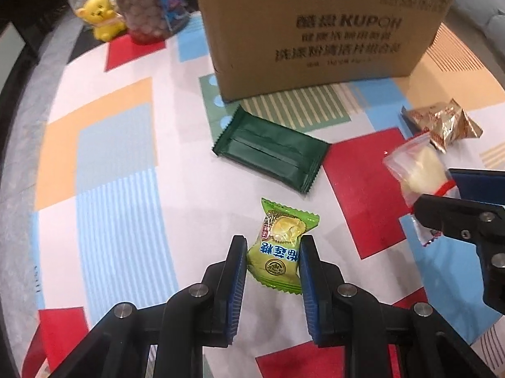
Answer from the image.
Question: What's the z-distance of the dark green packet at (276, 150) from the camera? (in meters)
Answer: Approx. 0.216 meters

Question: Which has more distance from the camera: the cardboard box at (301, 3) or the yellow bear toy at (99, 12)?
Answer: The yellow bear toy

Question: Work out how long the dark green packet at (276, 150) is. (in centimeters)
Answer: Approx. 8.9 centimeters

